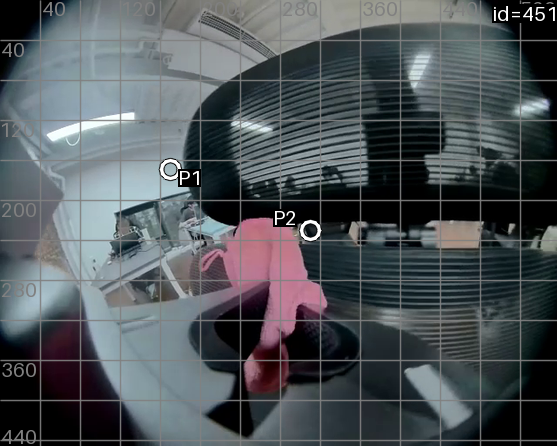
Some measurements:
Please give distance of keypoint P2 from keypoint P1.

10.6 ft.

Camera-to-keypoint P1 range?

7.8 ft.

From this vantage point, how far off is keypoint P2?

4.6 ft.

